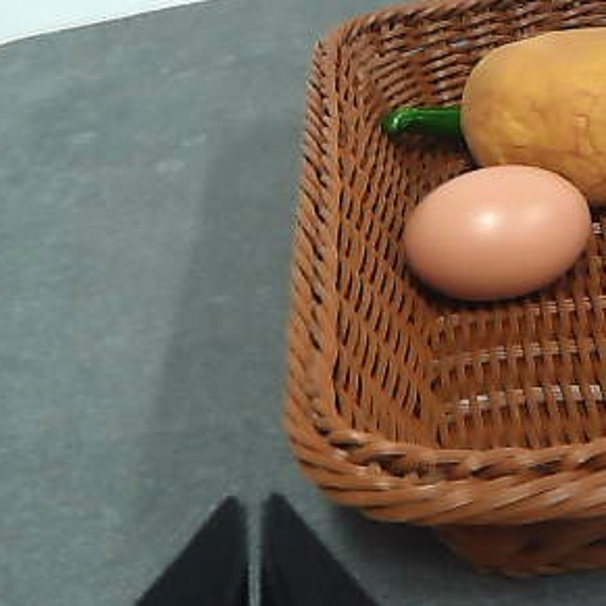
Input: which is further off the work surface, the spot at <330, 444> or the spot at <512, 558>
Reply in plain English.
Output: The one that's higher is the spot at <330, 444>.
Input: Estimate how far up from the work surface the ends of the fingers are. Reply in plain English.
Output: The fingertips are 11.3 centimetres off the work surface.
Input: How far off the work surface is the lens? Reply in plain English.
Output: The camera is 20.5 centimetres above the work surface.
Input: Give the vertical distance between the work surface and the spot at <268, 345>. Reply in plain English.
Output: Measured up from the work surface, the spot at <268, 345> is at 0.0 centimetres.
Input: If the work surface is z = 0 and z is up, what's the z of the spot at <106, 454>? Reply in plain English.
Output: Relative to the work surface, the height of the spot at <106, 454> is 0.0 centimetres.
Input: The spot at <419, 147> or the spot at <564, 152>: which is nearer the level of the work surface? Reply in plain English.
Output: The one that's lower is the spot at <419, 147>.
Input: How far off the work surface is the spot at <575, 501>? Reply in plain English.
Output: Measured up from the work surface, the spot at <575, 501> is at 5.8 centimetres.
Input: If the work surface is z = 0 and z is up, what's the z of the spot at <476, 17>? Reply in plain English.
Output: The spot at <476, 17> is 5.5 centimetres above the work surface.
